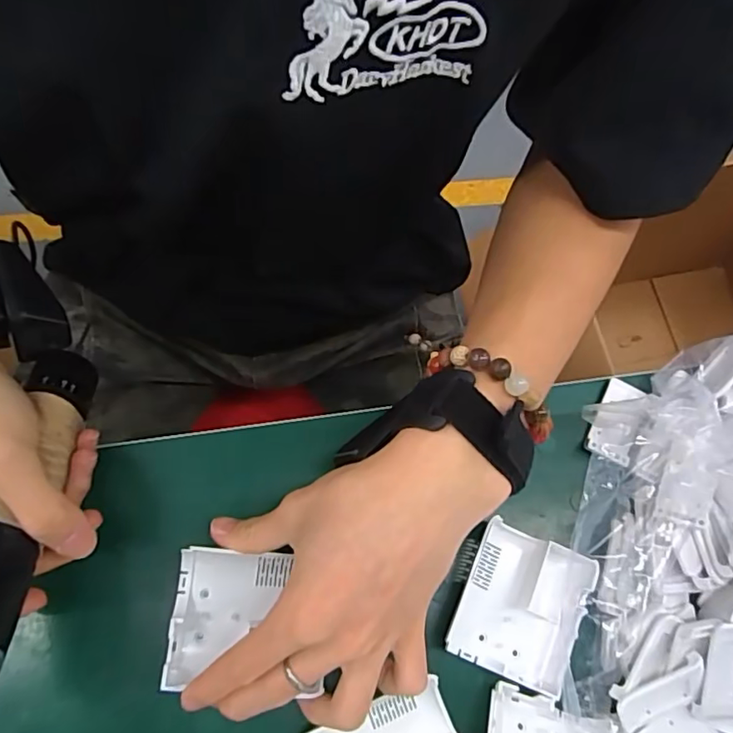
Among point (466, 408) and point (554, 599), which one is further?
point (554, 599)

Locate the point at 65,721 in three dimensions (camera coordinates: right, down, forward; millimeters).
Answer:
(-153, 181, 267)

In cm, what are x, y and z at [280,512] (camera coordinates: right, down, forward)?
(-4.1, 7.0, 26.2)

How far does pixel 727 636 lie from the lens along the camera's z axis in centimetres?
29.4

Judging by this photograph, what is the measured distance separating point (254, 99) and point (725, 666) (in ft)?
1.195

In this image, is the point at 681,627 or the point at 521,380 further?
the point at 681,627

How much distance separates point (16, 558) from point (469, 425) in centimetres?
20.3

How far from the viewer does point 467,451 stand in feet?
0.771

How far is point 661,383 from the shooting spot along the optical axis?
0.364 m

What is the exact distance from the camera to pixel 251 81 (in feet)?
0.707

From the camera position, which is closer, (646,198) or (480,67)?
(480,67)

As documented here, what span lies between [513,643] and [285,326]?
12.27 inches

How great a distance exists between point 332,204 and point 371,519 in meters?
0.170

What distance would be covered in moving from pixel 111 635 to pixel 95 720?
4.1 centimetres

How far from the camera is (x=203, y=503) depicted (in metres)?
0.314

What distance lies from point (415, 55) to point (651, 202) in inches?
5.12

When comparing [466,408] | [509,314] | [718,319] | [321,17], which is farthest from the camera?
[718,319]

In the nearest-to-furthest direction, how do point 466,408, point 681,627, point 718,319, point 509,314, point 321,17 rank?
1. point 321,17
2. point 466,408
3. point 509,314
4. point 681,627
5. point 718,319

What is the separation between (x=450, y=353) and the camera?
256 millimetres

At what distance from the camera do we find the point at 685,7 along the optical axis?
227 millimetres

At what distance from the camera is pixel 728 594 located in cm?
31.7

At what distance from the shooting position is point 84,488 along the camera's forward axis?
0.284 metres

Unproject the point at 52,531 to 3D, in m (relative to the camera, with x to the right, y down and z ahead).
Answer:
(-0.138, 0.073, 0.240)
